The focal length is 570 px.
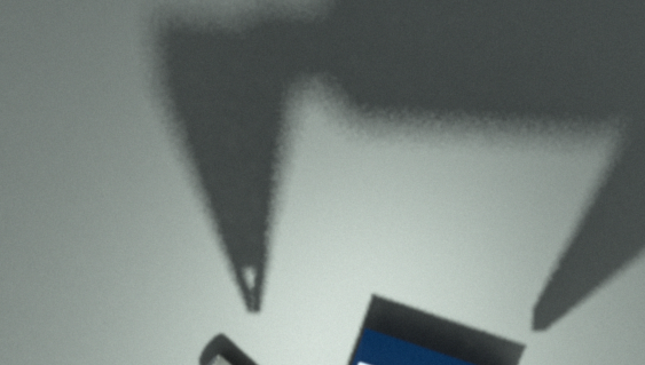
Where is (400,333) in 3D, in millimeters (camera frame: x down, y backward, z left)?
(50, -188, -26)

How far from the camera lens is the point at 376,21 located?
0.17 metres

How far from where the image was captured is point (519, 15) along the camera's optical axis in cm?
15.9

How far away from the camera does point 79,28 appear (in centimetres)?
18.0

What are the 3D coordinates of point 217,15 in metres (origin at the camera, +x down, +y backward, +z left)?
(-0.050, -0.173, 0.031)

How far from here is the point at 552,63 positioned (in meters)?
0.16

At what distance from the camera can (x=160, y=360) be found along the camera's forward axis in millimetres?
204

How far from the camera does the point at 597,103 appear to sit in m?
0.16

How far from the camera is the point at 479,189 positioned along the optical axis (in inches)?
6.79

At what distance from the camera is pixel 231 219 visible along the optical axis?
0.19 metres

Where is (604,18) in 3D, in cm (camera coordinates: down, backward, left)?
(-4.7, -15.5, -8.1)

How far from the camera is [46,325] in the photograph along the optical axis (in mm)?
208
